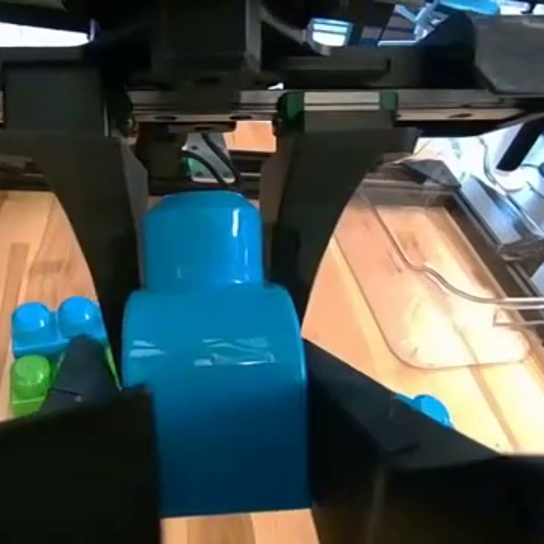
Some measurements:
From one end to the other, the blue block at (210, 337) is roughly 63 mm.
